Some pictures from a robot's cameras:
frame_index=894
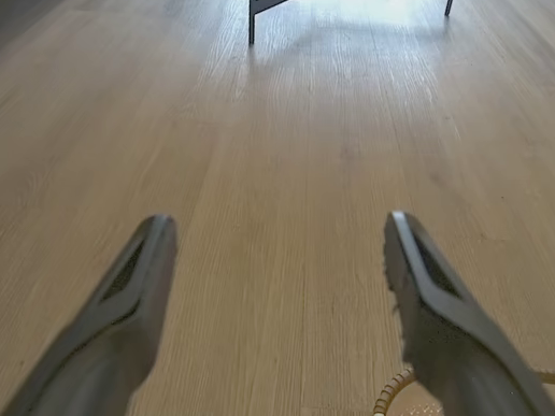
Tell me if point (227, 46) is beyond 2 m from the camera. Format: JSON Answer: {"value": false}
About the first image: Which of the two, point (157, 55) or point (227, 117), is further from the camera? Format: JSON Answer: {"value": "point (157, 55)"}
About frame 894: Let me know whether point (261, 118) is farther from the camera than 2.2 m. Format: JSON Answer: {"value": false}
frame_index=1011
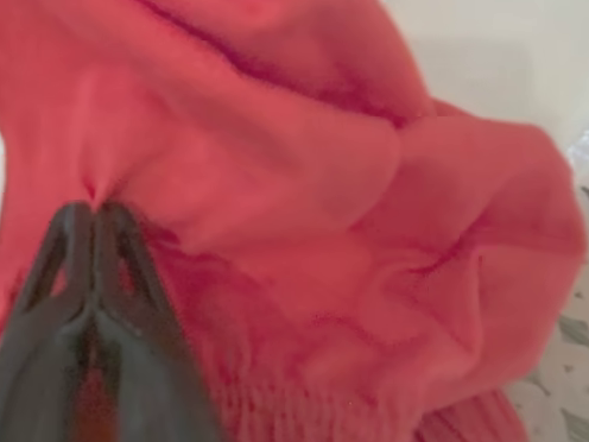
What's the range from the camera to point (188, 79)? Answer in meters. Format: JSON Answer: {"value_m": 0.10}
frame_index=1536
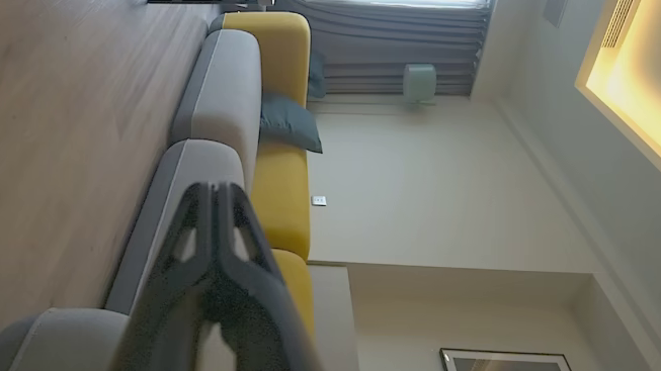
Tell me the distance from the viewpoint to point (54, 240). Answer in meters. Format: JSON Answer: {"value_m": 1.02}
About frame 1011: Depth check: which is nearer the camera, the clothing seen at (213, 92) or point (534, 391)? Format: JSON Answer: {"value": "clothing seen at (213, 92)"}
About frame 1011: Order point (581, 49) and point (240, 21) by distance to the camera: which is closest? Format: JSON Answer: {"value": "point (240, 21)"}
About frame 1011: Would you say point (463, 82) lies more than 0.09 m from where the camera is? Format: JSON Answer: {"value": true}
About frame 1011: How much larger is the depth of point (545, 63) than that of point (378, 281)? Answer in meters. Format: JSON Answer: {"value_m": 0.04}
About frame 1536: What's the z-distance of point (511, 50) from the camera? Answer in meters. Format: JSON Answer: {"value_m": 3.87}
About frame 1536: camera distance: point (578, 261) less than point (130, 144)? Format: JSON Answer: {"value": false}
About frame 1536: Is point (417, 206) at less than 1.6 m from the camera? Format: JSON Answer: {"value": false}
